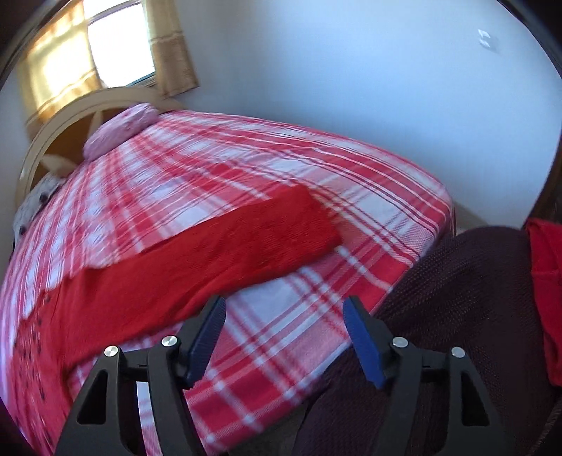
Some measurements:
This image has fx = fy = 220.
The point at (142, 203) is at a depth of 36.5 cm.
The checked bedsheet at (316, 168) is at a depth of 33.6 cm.
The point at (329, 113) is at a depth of 119.4 cm.
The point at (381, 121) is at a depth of 96.3 cm.
